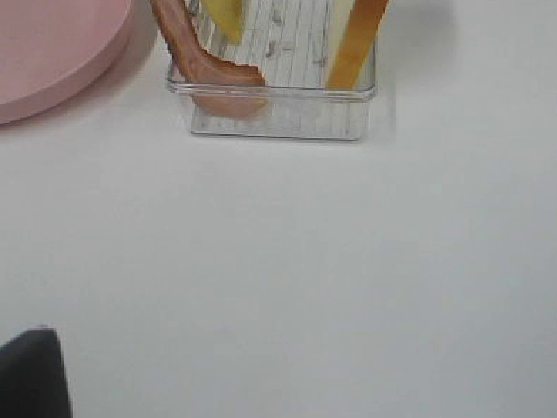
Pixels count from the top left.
Which is nearer to the camera, would you say: the surface at [160, 297] or the surface at [37, 374]? Tell me briefly.
Answer: It looks like the surface at [37, 374] is nearer.
Which is nearer to the camera, would you say: the surface at [107, 391] or the surface at [64, 129]? Tell me briefly.
Answer: It looks like the surface at [107, 391] is nearer.
how far away is the surface at [315, 54] from the camera in this shot
Tell me briefly.
Answer: The depth is 531 mm.
What is the depth value of the surface at [284, 156]? Tell me briefly.
Answer: About 470 mm.
What's the distance between the surface at [107, 391] and the surface at [37, 374]? Tell me briefly.
Answer: roughly 281 mm
Is the surface at [87, 100] at less than 1000 mm from the camera? Reply YES or NO.
Answer: YES
